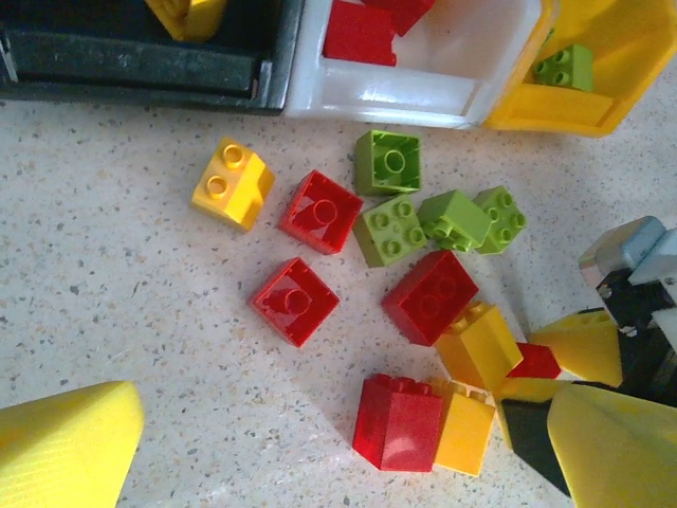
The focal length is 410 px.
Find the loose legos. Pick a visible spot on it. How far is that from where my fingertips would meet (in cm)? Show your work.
Where the fingertips would meet: pixel (344, 404), depth ≈ 9.3 cm
Loose legos: pixel (319, 210), depth ≈ 21.1 cm
Forward = object depth - fingertip depth = 21.1 - 9.3 = 11.8 cm
Right of the fingertips ≈ -1.1 cm
Down from the fingertips ≈ -5.6 cm
Total distance = sqrt(forward^2 + right^2 + down^2) = sqrt(11.8^2 + (-1.1)^2 + (-5.6)^2) = 13.1 cm
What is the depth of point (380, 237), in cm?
22.4
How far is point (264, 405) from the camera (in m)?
0.211
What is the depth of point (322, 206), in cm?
21.1
